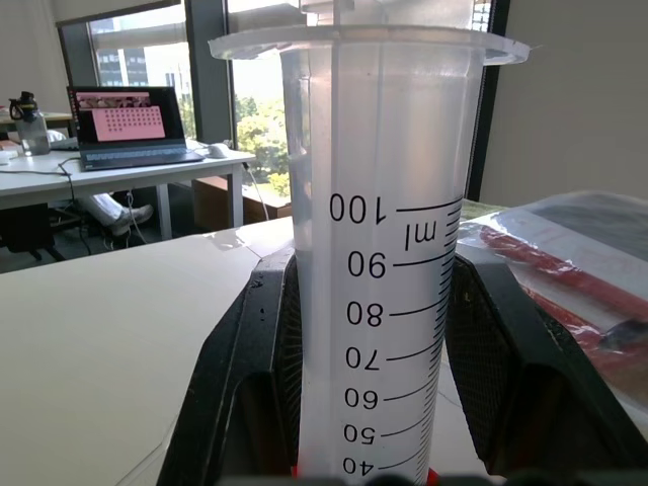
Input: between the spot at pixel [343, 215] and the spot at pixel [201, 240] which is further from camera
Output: The spot at pixel [201, 240] lies farther out.
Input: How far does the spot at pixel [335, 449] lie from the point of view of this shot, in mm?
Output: The depth is 93 mm.
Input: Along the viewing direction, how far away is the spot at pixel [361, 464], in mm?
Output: Roughly 94 mm.
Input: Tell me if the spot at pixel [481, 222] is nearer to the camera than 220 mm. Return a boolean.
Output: False
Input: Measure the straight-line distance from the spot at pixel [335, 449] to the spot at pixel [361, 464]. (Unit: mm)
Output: approx 8 mm
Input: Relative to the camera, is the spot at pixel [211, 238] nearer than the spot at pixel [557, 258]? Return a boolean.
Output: False
